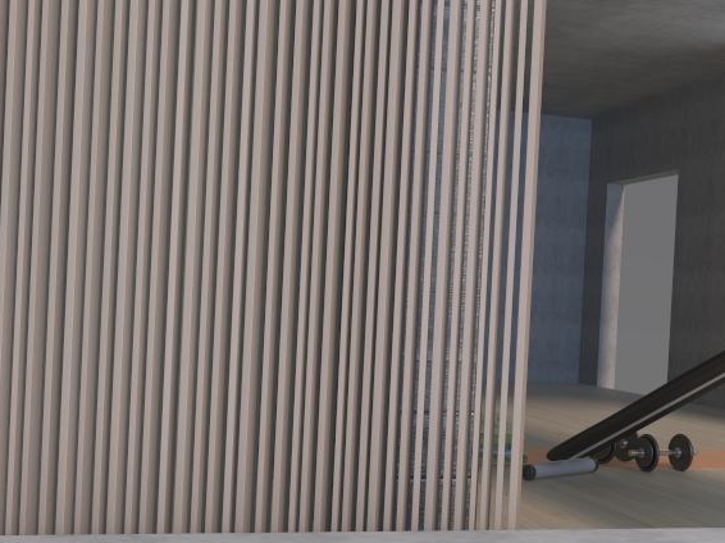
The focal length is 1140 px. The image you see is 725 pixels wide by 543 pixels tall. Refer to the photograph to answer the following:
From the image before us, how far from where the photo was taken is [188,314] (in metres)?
2.13

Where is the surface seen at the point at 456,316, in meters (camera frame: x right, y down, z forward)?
(0.19, 0.09, 2.25)

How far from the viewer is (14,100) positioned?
6.80ft

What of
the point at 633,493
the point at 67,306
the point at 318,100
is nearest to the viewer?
the point at 67,306

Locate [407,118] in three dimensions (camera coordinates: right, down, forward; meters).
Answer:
(0.09, -0.30, 2.24)

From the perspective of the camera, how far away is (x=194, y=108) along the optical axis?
7.04 ft

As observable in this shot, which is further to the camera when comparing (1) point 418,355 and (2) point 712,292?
(2) point 712,292

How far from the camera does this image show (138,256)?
6.93 feet

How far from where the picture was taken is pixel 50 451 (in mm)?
2077

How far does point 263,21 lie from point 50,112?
423 millimetres

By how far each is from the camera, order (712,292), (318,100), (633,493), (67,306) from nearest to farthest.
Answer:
(67,306) → (318,100) → (633,493) → (712,292)

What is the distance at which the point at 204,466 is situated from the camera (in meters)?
2.16

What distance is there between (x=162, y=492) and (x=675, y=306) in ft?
27.6

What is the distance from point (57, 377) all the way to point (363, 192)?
66 cm

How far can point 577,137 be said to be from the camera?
11833 millimetres

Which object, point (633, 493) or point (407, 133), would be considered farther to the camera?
point (633, 493)

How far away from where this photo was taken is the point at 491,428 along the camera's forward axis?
229 centimetres

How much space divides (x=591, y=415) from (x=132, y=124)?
20.6 feet

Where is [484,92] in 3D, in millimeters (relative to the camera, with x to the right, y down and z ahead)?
(248, -360, 2303)

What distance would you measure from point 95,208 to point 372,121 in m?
0.55

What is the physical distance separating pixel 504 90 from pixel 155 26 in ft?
2.25

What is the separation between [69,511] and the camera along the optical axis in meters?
2.09

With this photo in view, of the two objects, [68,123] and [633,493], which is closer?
[68,123]
